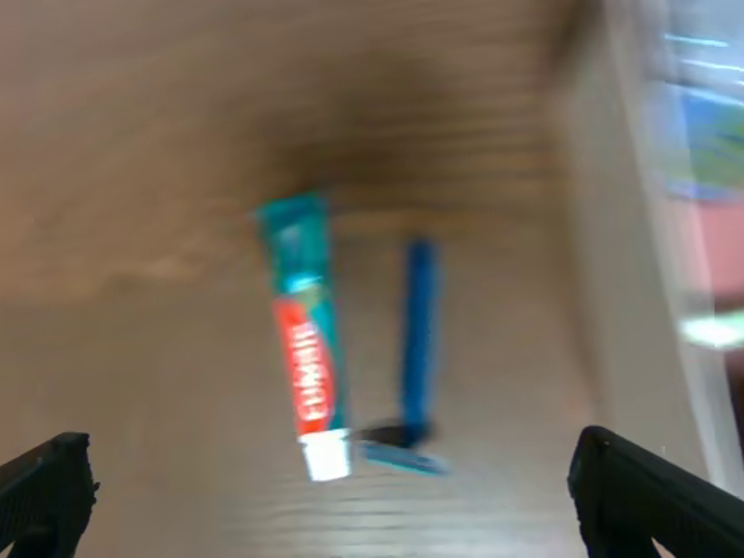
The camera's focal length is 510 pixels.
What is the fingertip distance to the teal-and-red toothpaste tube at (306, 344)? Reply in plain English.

The distance from the fingertips to the teal-and-red toothpaste tube at (306, 344) is 152 millimetres.

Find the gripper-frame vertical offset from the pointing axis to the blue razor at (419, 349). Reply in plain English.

The TCP, moving up or down in the gripper's frame to center on the blue razor at (419, 349), needs to go 73 millimetres down.

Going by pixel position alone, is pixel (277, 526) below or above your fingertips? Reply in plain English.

Pixel (277, 526) appears below the fingertips in the image.

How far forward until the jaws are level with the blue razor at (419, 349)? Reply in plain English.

Depth-wise, along the approach, the blue razor at (419, 349) lies in front of the fingers by 146 millimetres.

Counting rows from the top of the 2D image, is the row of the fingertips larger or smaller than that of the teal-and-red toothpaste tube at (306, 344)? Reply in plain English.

The row number is larger for the fingertips.

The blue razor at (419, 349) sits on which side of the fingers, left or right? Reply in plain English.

From the hand's current position, the blue razor at (419, 349) is to the right.

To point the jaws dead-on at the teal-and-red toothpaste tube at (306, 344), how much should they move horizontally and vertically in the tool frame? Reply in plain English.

The sideways and vertical offset from the gripper's axis to the teal-and-red toothpaste tube at (306, 344) is 7 millimetres to the left and 65 millimetres down.

